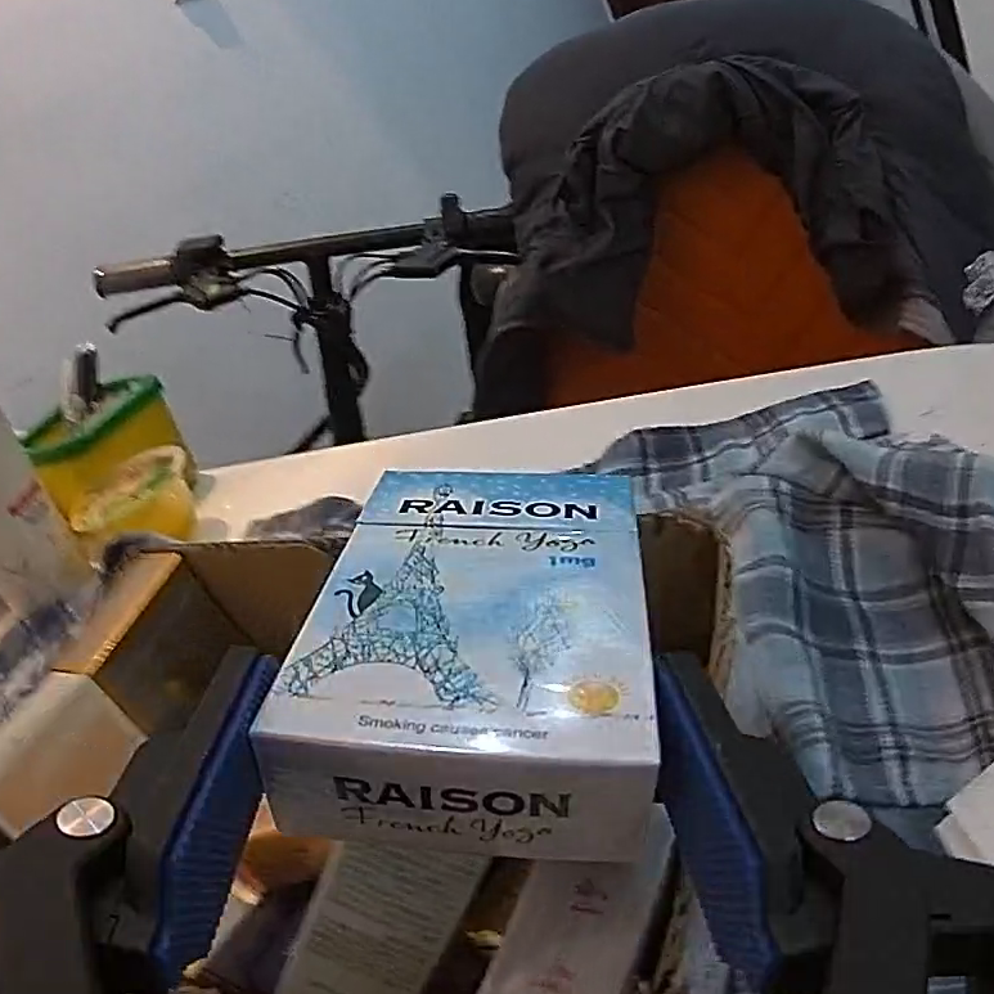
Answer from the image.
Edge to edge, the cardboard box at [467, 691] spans 5.5 cm.
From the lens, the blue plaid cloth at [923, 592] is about 25.0 cm away.
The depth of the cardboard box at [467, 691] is 11.0 cm.
